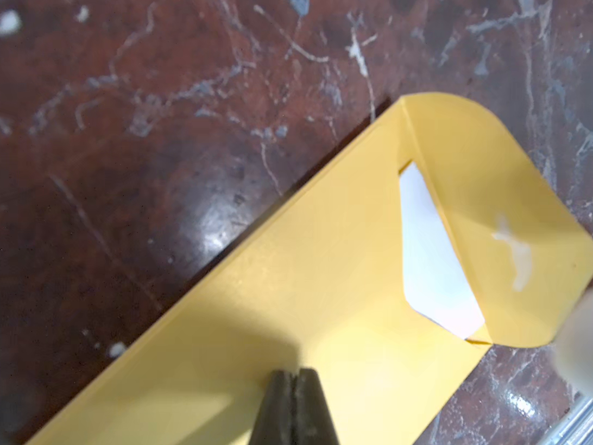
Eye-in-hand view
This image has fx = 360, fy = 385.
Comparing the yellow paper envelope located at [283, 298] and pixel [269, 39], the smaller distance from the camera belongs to pixel [269, 39].
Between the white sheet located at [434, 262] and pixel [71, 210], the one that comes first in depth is pixel [71, 210].
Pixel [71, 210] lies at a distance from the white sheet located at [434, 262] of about 9.8 centimeters.
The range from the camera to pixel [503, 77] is 11.0 centimeters.
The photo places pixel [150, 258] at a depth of 7.5 centimeters.
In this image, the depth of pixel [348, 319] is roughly 10.5 centimeters.
